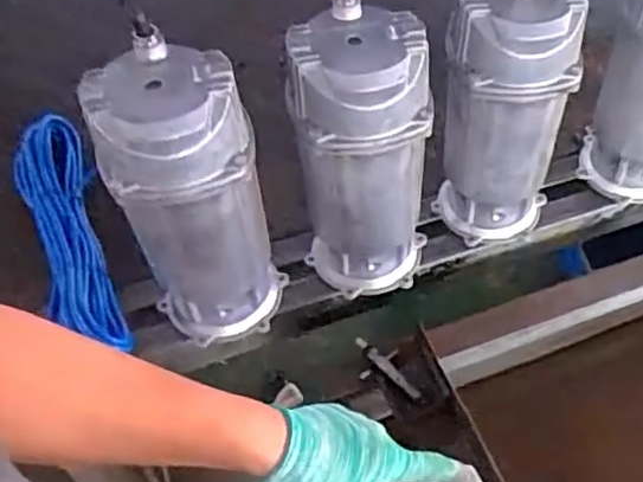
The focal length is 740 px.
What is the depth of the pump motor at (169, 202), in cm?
71.8
